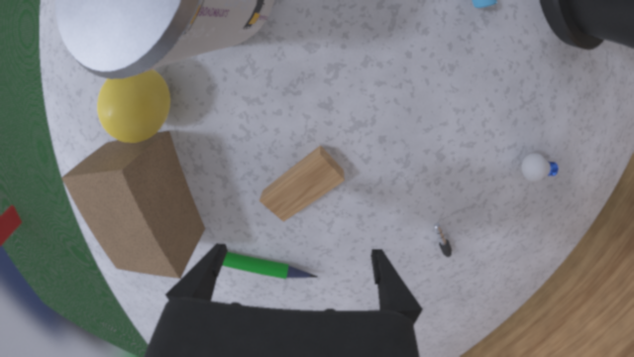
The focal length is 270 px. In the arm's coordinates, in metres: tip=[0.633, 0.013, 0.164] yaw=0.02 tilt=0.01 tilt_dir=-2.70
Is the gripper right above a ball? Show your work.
Ball: at (134, 106)
Spot straight below the gripper: (306, 181)
Gap right in the picture ≈ -0.105 m
Gap up in the picture ≈ 0.073 m
Picture right, in the arm's axes = (cos(yaw), sin(yaw)) = (cos(0.02), sin(0.02)) = (1.000, 0.020)
Picture up, in the arm's axes = (-sin(yaw), cos(yaw)) = (-0.020, 1.000)
Move = gap right × picture right + gap up × picture up = -0.105 × (1.000, 0.020) + 0.073 × (-0.020, 1.000) = (-0.106, 0.071) m
Target = tip + move = (0.633, 0.013) + (-0.106, 0.071) = (0.527, 0.084) m
Distance to move = √((-0.106)² + 0.071²) = 0.128 m
Lined up (within 0.02 m)? 0.128 ≥ 0.02, so no
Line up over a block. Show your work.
Block: at (302, 184)
Spot straight below the gripper: (306, 181)
Gap right in the picture ≈ -0.003 m
Gap up in the picture ≈ -0.004 m
Picture right, in the arm's axes = (cos(yaw), sin(yaw)) = (cos(0.02), sin(0.02)) = (1.000, 0.020)
Picture up, in the arm's axes = (-sin(yaw), cos(yaw)) = (-0.020, 1.000)
Move = gap right × picture right + gap up × picture up = -0.003 × (1.000, 0.020) + (-0.004) × (-0.020, 1.000) = (-0.003, -0.004) m
Target = tip + move = (0.633, 0.013) + (-0.003, -0.004) = (0.630, 0.009) m
Distance to move = √((-0.003)² + (-0.004)²) = 0.005 m
Already lined up (within 0.02 m)? 0.005 < 0.02, so yes
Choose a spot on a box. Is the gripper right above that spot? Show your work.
Box: at (138, 205)
Spot straight below the gripper: (306, 181)
Gap right in the picture ≈ -0.114 m
Gap up in the picture ≈ 0.008 m, ignoring height (the point only appears below the landing spot because of the viewpoint)
Picture right, in the arm's axes = (cos(yaw), sin(yaw)) = (cos(0.02), sin(0.02)) = (1.000, 0.020)
Picture up, in the arm's axes = (-sin(yaw), cos(yaw)) = (-0.020, 1.000)
Move = gap right × picture right + gap up × picture up = -0.114 × (1.000, 0.020) + 0.008 × (-0.020, 1.000) = (-0.114, 0.006) m
Target = tip + move = (0.633, 0.013) + (-0.114, 0.006) = (0.519, 0.019) m
Distance to move = √((-0.114)² + 0.006²) = 0.114 m
Lined up (within 0.02 m)? 0.114 ≥ 0.02, so no
